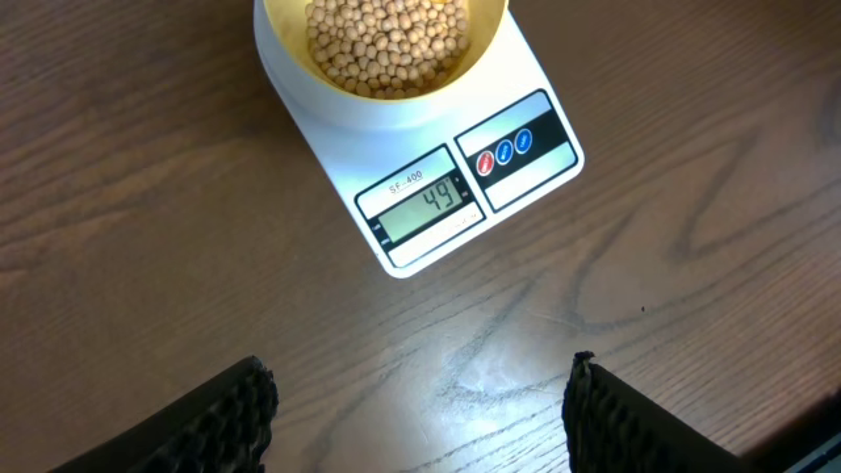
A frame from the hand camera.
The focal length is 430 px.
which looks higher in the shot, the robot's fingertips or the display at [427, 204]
The display at [427, 204].
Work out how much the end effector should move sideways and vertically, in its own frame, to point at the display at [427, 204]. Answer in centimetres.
Right: 0.3cm, down: 2.8cm.
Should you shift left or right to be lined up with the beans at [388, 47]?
Left.
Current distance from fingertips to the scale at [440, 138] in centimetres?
19.6cm.
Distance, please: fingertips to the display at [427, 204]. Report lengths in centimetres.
18.4cm.
